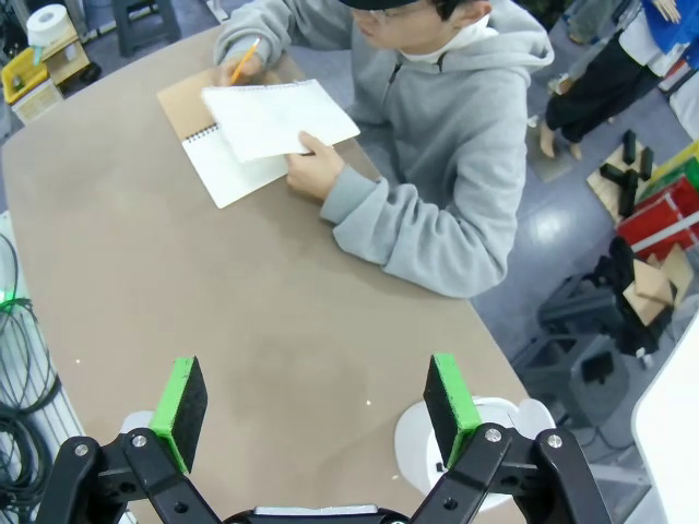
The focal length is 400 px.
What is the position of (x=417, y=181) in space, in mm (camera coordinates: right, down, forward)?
(128, -170, 731)

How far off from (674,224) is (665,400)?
4.270 feet

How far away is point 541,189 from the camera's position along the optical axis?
180.8 centimetres

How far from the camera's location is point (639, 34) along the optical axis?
100.8 cm

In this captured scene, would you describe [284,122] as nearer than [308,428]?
No

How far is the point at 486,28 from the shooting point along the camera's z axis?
1.590ft

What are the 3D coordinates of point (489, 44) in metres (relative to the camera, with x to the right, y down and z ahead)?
(0.201, -0.327, 0.481)

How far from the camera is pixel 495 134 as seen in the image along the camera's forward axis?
51.5 centimetres

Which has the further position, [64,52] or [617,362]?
[64,52]

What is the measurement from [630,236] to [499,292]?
0.880 m

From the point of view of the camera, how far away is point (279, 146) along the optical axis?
0.522 meters

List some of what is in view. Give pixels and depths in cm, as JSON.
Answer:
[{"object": "open spiral notebook", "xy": [222, 173], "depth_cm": 58.5}]

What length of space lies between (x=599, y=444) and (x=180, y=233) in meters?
1.950

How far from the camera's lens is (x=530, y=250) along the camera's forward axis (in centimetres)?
170.1

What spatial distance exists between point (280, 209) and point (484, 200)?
0.300 meters

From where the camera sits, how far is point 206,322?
0.523 metres

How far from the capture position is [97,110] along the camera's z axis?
585 millimetres

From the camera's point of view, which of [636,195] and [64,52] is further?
[636,195]
